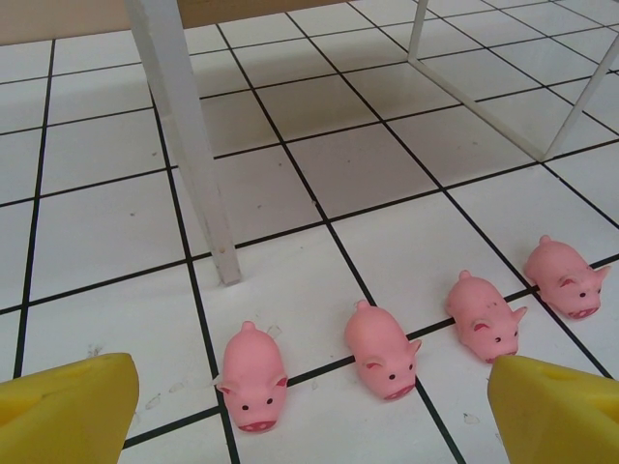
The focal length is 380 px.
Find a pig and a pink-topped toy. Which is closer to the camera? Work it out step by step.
Pig: pixel (571, 285), depth ≈ 21.8 cm
Pink-topped toy: pixel (252, 386), depth ≈ 17.7 cm
Depths: 17.7 < 21.8
Closer: pink-topped toy
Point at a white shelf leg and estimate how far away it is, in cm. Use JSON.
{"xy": [156, 18], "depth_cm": 13.4}
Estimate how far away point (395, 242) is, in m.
0.267
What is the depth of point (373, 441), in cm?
18.6
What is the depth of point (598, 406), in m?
0.068
